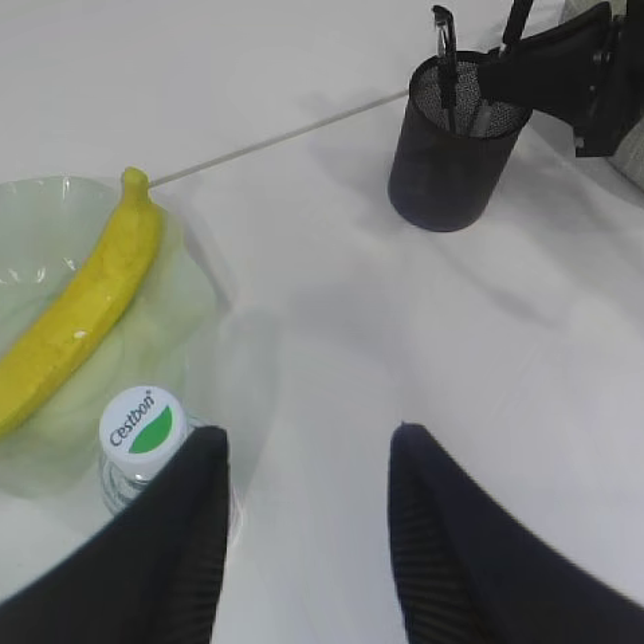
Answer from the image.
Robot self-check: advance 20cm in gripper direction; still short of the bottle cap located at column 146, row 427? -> no
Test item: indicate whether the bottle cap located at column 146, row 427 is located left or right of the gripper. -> left
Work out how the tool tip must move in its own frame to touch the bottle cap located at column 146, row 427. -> 5.9cm to the left, 5.9cm down, 11.1cm forward
